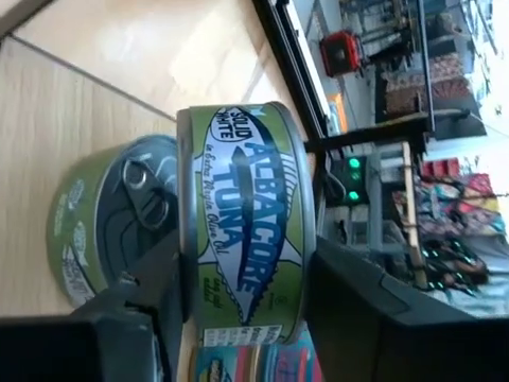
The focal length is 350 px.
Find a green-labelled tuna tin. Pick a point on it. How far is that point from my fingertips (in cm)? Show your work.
Where the fingertips would meet: pixel (237, 248), depth: about 10.9 cm
Green-labelled tuna tin: pixel (245, 196), depth: about 8.7 cm
Ahead = object depth - fingertip depth = 8.7 - 10.9 = -2.2 cm
Right of the fingertips: about 0.0 cm
Down from the fingertips: about -1.7 cm
Distance = sqrt(ahead^2 + right^2 + down^2) = sqrt((-2.2)^2 + 0.0^2 + (-1.7)^2) = 2.8 cm
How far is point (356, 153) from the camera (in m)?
3.540
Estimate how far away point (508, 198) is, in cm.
327.6
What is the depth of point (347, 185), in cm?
329.5
